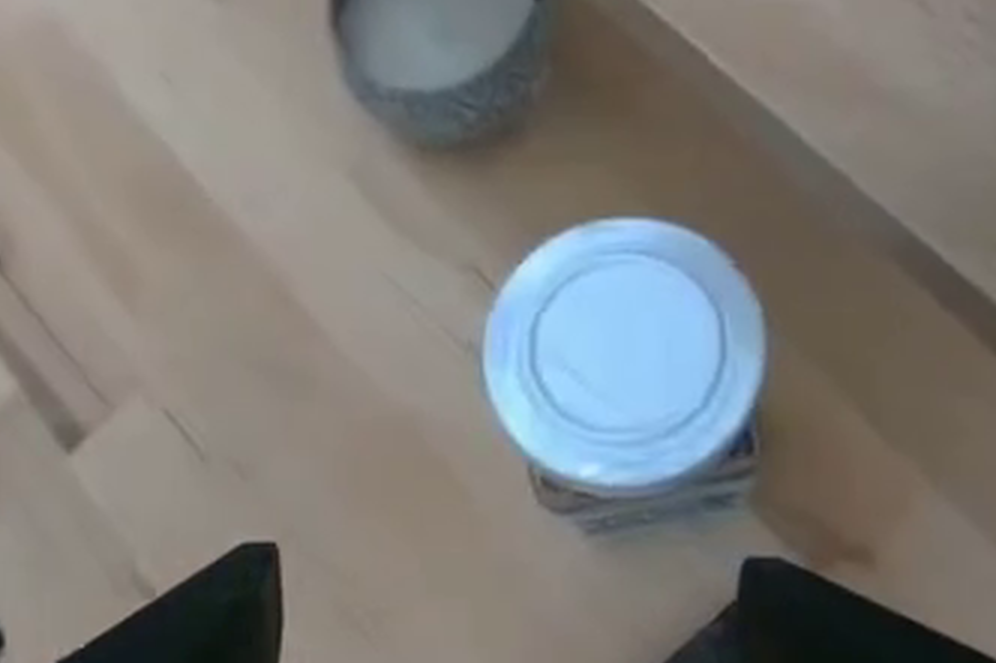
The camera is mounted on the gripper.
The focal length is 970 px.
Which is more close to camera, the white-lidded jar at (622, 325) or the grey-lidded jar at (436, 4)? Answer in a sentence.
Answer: For the white-lidded jar at (622, 325) versus the grey-lidded jar at (436, 4), closer to the camera is the white-lidded jar.
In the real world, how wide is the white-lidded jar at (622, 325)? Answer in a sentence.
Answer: Width-wise, the white-lidded jar at (622, 325) comes in at 4.3 centimetres.
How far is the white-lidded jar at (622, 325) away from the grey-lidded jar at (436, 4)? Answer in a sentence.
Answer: The distance from the white-lidded jar at (622, 325) to the grey-lidded jar at (436, 4) is 14.5 centimetres.
